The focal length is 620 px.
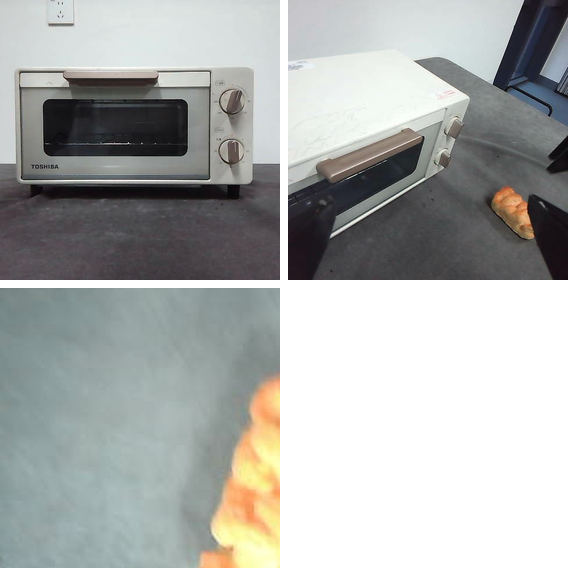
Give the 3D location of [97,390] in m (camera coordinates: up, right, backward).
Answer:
(0.018, -0.021, -0.308)

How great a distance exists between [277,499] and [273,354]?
73mm

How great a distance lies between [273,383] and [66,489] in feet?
0.391

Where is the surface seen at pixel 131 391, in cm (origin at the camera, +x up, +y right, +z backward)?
(1.7, -0.4, -30.1)

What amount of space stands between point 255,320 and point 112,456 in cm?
9.5

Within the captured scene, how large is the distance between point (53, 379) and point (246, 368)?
9.9 centimetres

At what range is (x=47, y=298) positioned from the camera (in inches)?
12.62

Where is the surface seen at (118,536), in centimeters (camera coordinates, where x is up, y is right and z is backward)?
(-5.2, -1.0, -30.1)

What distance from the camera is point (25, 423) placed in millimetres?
322

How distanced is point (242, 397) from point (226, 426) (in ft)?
0.049

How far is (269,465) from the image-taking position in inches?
9.57

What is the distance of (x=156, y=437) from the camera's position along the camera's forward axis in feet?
0.970

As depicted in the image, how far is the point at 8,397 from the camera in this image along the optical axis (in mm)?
326

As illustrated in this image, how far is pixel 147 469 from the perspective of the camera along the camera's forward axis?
0.973 feet

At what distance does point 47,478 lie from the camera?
31.6 centimetres

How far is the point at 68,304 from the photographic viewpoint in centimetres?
31.6

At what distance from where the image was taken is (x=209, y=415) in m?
0.287

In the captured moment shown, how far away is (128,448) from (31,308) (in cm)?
9.1
